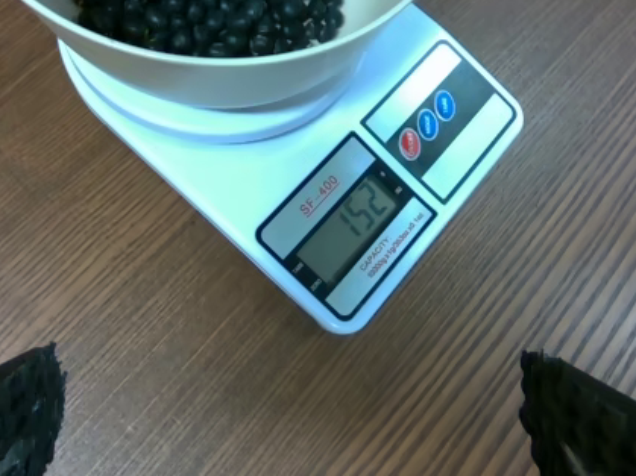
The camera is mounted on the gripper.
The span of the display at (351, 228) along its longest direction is 5cm.
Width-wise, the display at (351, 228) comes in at 2cm.
